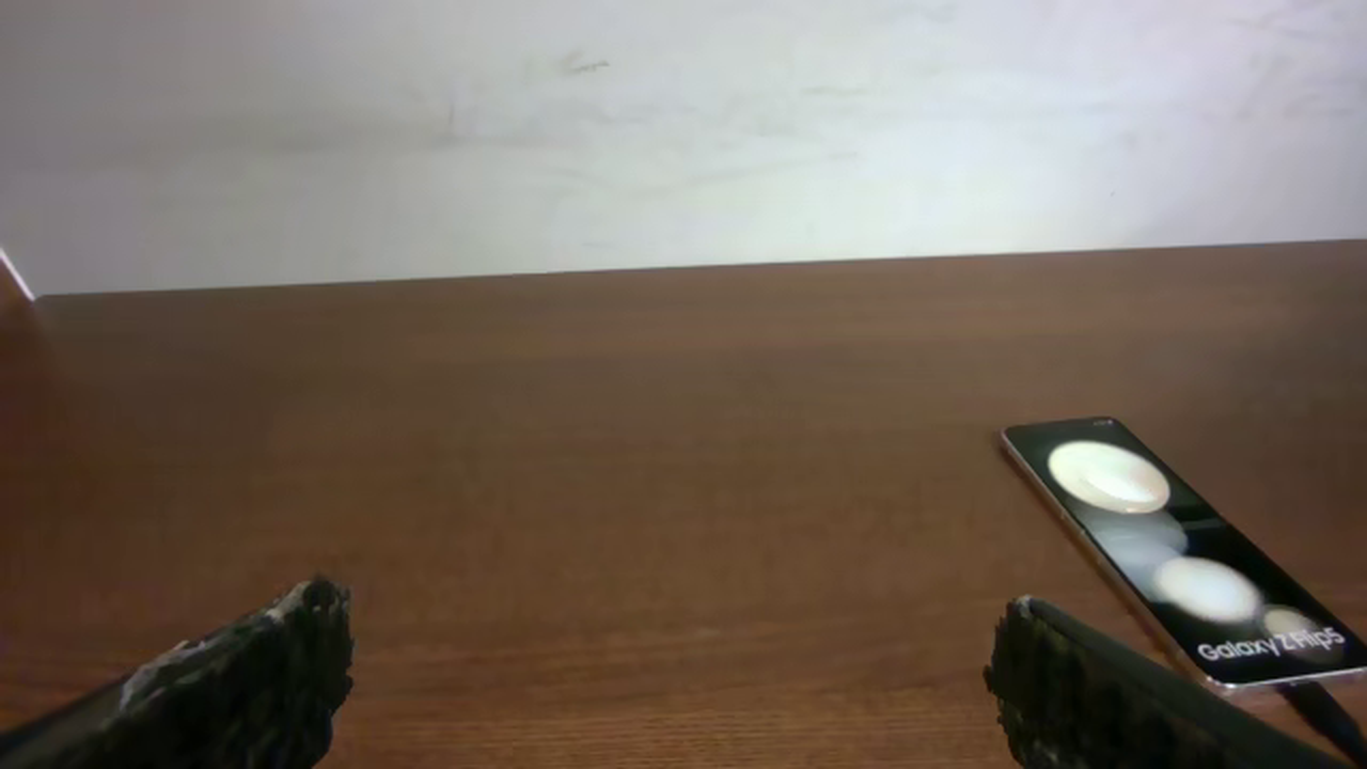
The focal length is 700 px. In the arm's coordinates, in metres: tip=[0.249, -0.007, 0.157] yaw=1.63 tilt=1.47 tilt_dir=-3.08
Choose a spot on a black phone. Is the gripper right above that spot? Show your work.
Black phone: pixel (1246, 622)
Spot straight below the gripper: below the image
Offset right in the image ≈ 0.225 m
Offset up in the image ≈ 0.126 m
Image right, in the arm's axes = (cos(yaw), sin(yaw)) = (cos(1.63), sin(1.63)) = (-0.059, 0.998)
Image up, in the arm's axes = (-sin(yaw), cos(yaw)) = (-0.998, -0.059)
Move = offset right × image right + offset up × image up = 0.225 × (-0.059, 0.998) + 0.126 × (-0.998, -0.059) = (-0.139, 0.217) m
Target = tip + move = (0.249, -0.007) + (-0.139, 0.217) = (0.110, 0.210) m
Length of the move = √((-0.139)² + 0.217²) = 0.258 m
Lined up (within 0.02 m)? 0.258 ≥ 0.02, so no
